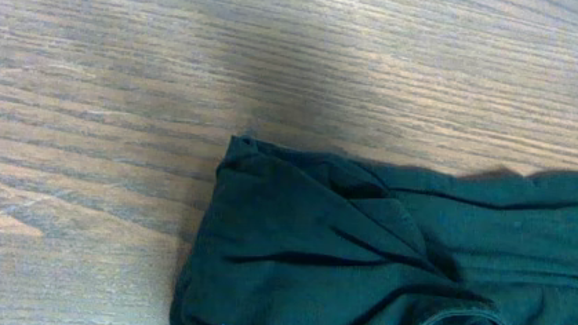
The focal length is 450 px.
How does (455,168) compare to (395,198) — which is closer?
(395,198)

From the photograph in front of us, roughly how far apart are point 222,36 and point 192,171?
0.280 feet

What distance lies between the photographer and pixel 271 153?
255 mm

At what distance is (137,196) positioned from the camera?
239 mm

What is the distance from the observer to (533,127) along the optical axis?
11.63 inches

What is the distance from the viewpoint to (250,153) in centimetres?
24.9

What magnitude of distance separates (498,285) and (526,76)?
0.151 meters

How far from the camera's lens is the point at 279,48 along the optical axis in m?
0.280

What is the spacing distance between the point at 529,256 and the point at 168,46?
0.825 ft

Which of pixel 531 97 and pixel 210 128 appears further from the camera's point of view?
pixel 531 97

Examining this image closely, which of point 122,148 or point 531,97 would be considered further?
point 531,97

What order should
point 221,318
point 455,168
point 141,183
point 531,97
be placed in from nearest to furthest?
point 221,318
point 141,183
point 455,168
point 531,97

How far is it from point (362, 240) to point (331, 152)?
0.184 ft

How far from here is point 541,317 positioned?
25.5 cm

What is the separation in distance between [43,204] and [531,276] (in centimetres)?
27.8

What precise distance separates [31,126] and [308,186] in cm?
14.5

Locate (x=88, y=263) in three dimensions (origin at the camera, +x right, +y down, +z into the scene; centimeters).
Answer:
(-9.8, 5.0, 22.5)

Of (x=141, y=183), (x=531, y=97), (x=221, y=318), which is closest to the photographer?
(x=221, y=318)

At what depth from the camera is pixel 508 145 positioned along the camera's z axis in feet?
0.943

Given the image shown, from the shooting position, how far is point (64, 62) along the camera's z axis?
25.4cm

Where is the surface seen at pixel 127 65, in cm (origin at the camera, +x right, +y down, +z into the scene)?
(-8.8, -5.3, 26.0)

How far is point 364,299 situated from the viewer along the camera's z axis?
230 mm

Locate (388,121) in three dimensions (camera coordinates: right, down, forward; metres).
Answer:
(0.062, -0.025, 0.277)
